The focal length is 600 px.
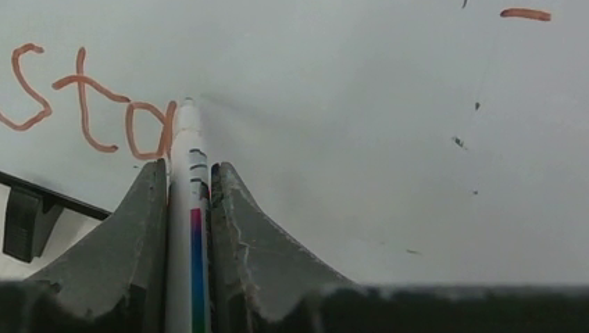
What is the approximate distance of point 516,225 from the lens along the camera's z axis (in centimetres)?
21.4

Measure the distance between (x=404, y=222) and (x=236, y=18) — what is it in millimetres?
91

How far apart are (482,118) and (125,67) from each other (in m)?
0.117

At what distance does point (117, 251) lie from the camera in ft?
0.288

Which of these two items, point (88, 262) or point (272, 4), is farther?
point (272, 4)

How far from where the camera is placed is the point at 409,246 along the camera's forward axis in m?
0.224

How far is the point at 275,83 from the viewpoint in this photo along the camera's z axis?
0.198 metres

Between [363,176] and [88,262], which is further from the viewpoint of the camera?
[363,176]

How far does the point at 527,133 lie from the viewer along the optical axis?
0.196 meters

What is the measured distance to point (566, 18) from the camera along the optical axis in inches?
6.97

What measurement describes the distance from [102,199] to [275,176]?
0.238 feet

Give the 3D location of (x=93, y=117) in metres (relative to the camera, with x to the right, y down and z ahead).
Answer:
(-0.075, -0.018, 0.214)

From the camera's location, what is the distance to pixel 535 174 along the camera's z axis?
0.203 m

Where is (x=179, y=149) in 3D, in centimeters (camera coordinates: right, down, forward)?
(-3.0, -0.5, 15.5)

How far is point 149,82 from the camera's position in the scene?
0.668 feet

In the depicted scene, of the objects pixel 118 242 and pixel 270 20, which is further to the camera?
pixel 270 20
